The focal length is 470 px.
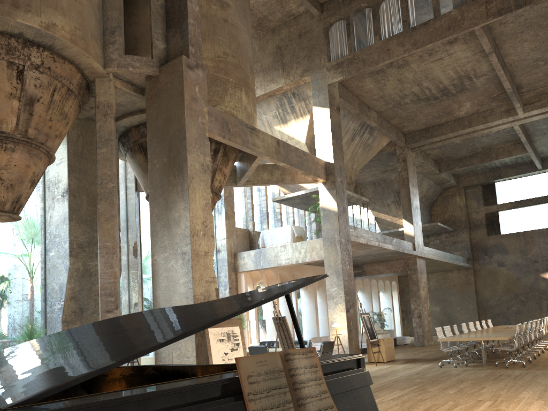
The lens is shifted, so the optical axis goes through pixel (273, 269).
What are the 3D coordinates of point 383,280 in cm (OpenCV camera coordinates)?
(640, 65, 2751)

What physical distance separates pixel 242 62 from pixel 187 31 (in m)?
3.12

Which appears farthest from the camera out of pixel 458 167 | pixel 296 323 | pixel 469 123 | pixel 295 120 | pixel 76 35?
pixel 458 167

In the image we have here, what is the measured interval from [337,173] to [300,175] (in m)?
1.16

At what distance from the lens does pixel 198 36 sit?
9187mm

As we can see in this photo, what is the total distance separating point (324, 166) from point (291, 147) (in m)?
1.84

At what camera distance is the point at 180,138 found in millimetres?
8672

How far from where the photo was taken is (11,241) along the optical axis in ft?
140

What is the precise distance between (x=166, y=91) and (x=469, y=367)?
375 inches

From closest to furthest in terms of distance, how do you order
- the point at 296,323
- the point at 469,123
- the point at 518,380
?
the point at 296,323, the point at 518,380, the point at 469,123

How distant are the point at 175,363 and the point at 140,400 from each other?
299 inches

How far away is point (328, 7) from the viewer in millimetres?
15036

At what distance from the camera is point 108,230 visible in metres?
8.76

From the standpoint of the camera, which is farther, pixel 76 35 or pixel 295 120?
pixel 295 120

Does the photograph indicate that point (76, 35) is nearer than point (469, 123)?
Yes

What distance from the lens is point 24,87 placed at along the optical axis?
8.00 metres

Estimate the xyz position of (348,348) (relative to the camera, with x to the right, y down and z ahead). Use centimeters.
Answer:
(222, 237, 1398)

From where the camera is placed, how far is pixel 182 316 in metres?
1.70

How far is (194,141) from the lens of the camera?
874 cm

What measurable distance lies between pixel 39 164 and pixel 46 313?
143 inches

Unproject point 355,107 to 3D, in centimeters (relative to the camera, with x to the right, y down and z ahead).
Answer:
(291, -580, 1686)

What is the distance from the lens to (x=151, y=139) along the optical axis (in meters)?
9.17

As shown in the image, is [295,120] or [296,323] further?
[295,120]
